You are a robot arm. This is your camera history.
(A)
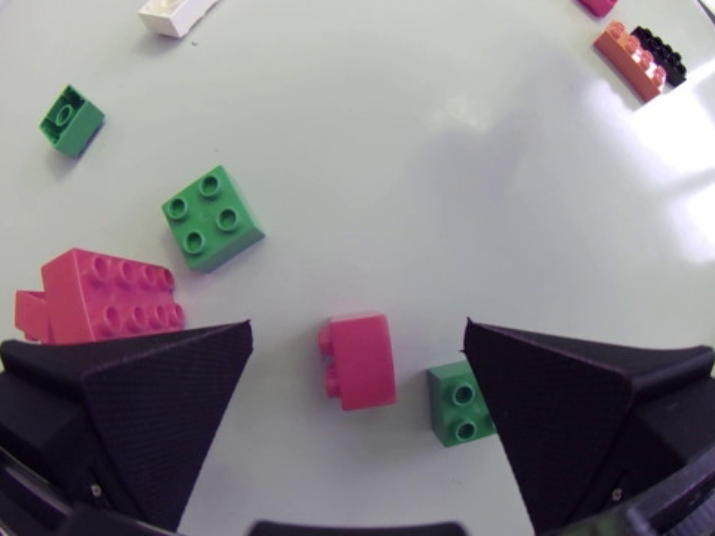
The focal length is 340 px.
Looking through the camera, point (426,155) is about 0.15 meters away.
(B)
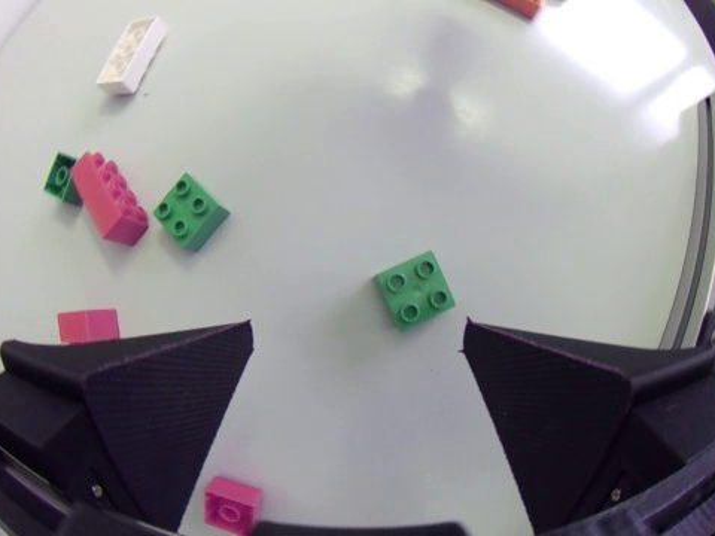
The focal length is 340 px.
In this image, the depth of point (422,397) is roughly 0.18 meters.
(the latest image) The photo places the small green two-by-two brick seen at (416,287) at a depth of 0.16 meters.
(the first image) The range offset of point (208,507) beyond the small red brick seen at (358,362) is 0.02 meters.
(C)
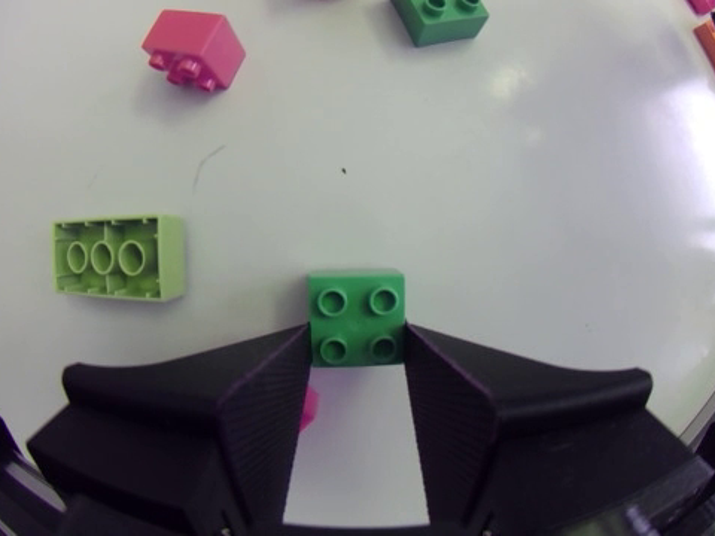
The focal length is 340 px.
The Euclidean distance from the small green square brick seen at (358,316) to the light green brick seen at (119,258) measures 0.09 meters.
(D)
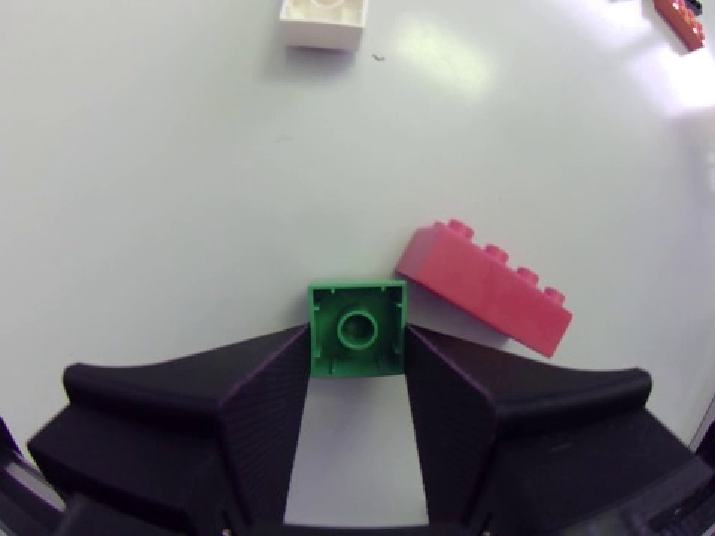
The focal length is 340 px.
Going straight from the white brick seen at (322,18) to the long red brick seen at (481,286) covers 0.11 meters.
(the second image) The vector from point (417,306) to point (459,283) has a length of 0.04 meters.
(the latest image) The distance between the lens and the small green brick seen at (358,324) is 0.11 meters.
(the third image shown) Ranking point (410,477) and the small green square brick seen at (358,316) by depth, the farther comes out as point (410,477).
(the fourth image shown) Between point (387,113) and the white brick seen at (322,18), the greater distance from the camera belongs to point (387,113).
